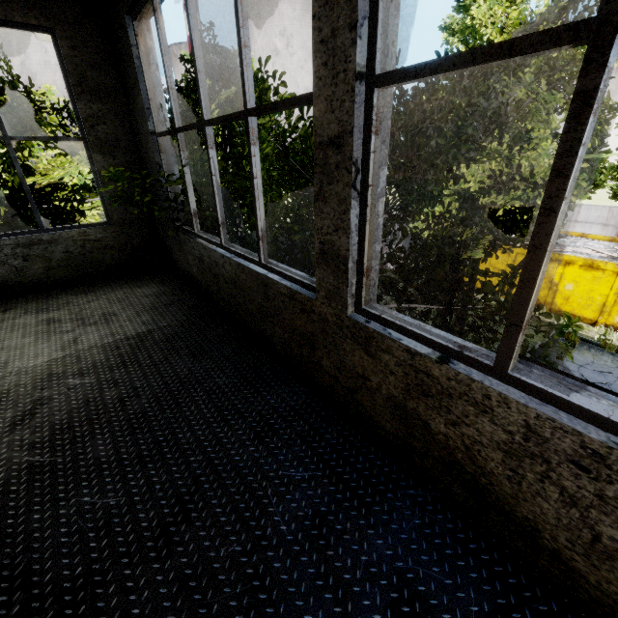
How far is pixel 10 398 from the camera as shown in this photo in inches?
110

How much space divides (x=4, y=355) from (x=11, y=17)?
4.31 meters

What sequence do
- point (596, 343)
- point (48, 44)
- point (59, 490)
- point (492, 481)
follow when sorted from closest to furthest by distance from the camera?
point (492, 481)
point (59, 490)
point (596, 343)
point (48, 44)

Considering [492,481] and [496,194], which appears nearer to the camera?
[492,481]

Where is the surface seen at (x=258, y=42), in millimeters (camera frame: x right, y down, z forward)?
(-12438, -65270, 75812)

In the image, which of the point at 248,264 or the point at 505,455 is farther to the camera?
the point at 248,264

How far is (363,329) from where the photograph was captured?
2.04 metres

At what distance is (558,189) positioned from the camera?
1.11 m

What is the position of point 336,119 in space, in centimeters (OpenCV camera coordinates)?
(15, -105, 171)

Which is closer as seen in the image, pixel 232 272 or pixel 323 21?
pixel 323 21

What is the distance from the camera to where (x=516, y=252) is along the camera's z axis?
13.7 metres

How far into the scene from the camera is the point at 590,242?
532 inches

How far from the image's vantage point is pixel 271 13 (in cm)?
7162

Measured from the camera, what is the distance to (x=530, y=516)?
4.85ft

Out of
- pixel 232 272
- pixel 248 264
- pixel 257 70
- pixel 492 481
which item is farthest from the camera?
pixel 257 70

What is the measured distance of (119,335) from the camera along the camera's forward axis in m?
3.77

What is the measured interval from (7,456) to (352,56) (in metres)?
3.42

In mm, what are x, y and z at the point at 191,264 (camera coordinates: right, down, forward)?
(-1783, -682, 4695)

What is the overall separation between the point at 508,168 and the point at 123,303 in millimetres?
8133

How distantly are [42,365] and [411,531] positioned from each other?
148 inches

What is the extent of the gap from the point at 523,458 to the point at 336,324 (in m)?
1.28

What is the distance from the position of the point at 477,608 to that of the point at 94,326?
14.8 feet

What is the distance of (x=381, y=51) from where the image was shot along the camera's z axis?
59.5 inches
